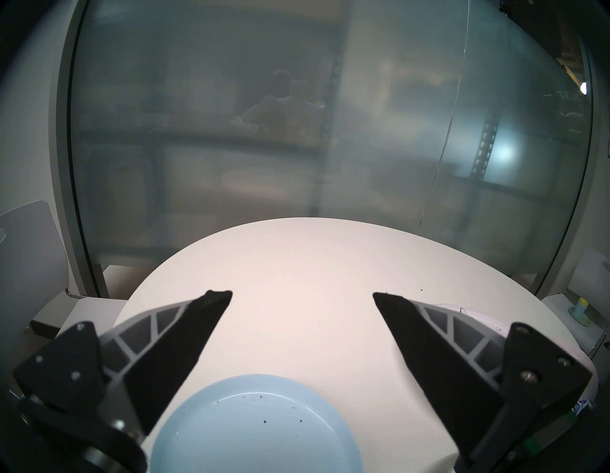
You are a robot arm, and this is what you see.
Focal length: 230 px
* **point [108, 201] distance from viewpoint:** 29.7 inches
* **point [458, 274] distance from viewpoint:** 22.1 inches
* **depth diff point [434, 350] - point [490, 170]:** -33.8 inches
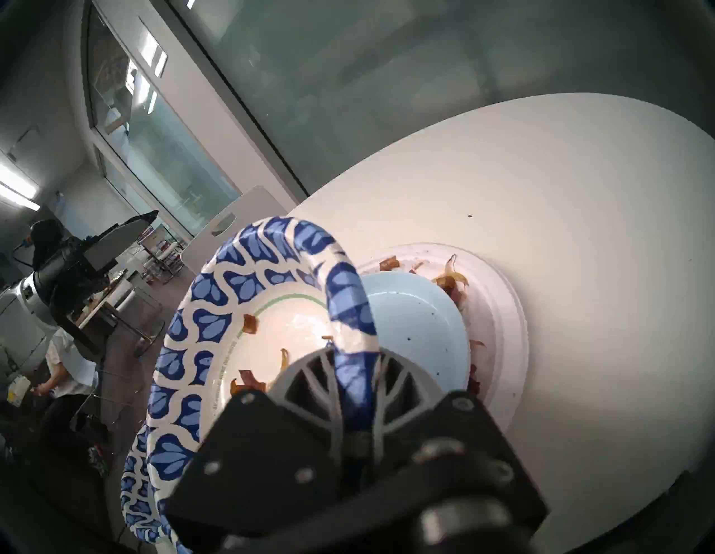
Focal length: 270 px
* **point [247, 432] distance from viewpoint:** 2.5 inches
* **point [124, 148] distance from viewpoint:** 111.9 inches
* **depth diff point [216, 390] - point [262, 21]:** -21.6 inches
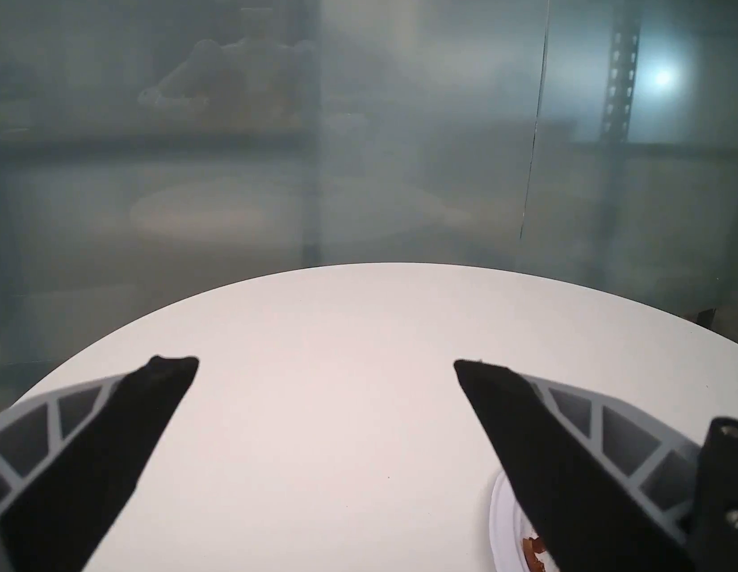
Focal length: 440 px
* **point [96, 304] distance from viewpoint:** 29.7 inches
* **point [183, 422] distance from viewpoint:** 15.1 inches
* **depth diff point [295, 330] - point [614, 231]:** -20.3 inches
